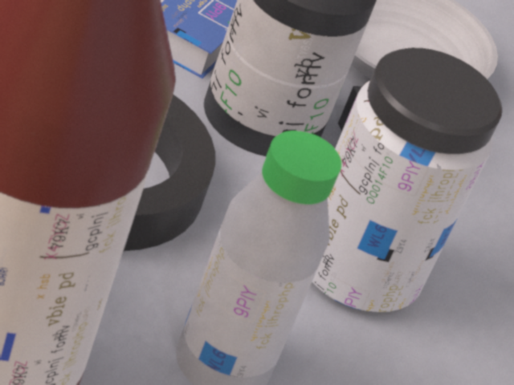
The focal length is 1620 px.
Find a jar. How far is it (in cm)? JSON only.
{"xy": [404, 176], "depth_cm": 72.0}
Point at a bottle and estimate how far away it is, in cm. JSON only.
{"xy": [261, 265], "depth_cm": 66.3}
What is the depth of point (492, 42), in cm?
94.7
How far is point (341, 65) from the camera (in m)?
0.822
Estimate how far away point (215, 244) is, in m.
0.685
